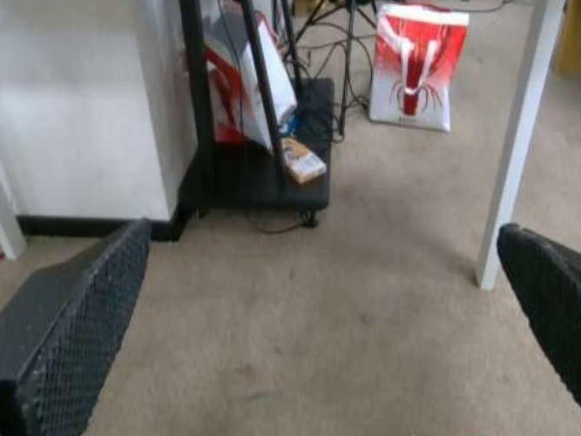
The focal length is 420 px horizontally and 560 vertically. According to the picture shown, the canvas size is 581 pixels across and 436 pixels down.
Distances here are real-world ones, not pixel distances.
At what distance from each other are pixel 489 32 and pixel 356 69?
0.866 m

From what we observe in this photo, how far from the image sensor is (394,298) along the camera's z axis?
0.980m

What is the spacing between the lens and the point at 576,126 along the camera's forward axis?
4.968ft

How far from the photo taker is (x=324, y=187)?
3.828 feet

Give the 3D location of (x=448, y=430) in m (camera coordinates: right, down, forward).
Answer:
(0.279, 0.281, 0.751)

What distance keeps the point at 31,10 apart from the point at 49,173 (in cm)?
32.2

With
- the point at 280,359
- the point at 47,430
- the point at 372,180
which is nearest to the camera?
the point at 47,430

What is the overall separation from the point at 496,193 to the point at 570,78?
4.133 ft

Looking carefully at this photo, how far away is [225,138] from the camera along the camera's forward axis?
4.393 ft

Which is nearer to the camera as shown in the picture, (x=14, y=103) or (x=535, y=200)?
(x=14, y=103)

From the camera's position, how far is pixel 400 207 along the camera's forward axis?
121.9 centimetres

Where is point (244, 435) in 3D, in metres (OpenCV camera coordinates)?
(-0.082, 0.294, 0.766)

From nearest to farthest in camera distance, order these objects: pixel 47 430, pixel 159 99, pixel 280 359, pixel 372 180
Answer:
pixel 47 430
pixel 280 359
pixel 159 99
pixel 372 180

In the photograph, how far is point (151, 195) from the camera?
1.108 metres

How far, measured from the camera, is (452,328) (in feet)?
2.998

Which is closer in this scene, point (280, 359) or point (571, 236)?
point (280, 359)

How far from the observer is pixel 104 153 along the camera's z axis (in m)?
1.061

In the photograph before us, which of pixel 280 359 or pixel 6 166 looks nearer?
pixel 280 359

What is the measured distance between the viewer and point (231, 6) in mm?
1258

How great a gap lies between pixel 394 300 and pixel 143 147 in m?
0.664

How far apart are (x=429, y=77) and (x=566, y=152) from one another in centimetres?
47.9

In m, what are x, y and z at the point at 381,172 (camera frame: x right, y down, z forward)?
(0.291, -0.108, 1.355)

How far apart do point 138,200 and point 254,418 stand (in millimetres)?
563
